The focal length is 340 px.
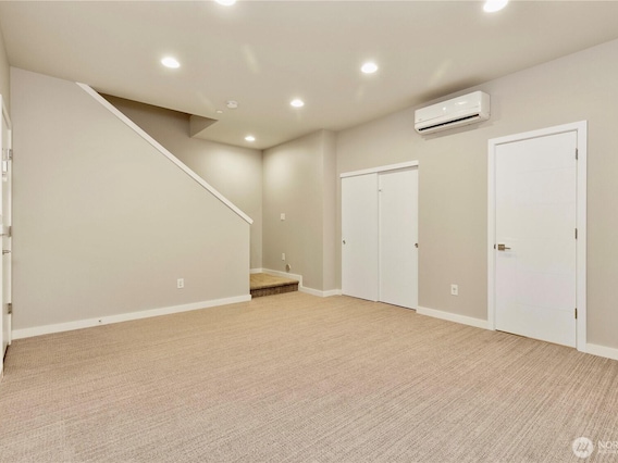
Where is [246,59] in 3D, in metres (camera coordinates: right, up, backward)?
(-0.58, 1.61, -3.18)

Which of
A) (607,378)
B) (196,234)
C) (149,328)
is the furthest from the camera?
(196,234)

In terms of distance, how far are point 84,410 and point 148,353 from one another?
3.06ft

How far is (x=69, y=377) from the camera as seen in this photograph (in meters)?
2.61

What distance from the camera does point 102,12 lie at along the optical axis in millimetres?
2549

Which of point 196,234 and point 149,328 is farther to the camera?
point 196,234

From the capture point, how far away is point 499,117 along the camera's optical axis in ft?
11.5

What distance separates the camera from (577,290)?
9.73 ft

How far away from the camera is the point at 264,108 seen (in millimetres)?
4461

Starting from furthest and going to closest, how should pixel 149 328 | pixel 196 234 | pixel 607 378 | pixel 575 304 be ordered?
pixel 196 234, pixel 149 328, pixel 575 304, pixel 607 378

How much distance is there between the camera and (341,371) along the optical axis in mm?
2632

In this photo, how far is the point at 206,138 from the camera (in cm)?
621

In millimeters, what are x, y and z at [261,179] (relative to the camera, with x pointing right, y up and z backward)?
(-959, 1057, -6966)

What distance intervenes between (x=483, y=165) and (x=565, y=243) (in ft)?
3.73

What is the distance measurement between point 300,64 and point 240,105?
140 centimetres

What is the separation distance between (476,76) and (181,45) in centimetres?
289

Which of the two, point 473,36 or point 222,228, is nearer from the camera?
point 473,36

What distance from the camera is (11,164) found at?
341 centimetres

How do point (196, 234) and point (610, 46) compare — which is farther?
point (196, 234)

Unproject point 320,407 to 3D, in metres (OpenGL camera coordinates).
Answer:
(0.07, -1.11, -2.12)

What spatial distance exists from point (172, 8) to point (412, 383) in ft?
10.5

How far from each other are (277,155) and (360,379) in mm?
4830

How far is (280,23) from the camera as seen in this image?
2.61 metres
